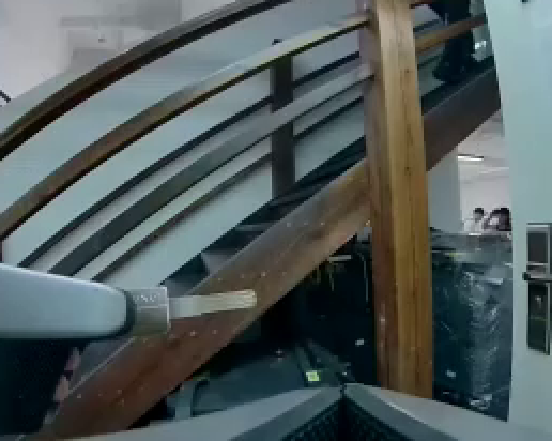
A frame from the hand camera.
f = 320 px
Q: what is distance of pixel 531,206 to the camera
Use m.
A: 0.634m
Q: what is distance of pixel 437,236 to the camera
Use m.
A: 1.462m
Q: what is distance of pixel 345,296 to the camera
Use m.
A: 1.466m
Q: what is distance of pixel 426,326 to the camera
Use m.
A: 0.963m
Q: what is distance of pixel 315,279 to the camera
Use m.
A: 1.472m
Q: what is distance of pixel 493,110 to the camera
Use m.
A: 1.293m
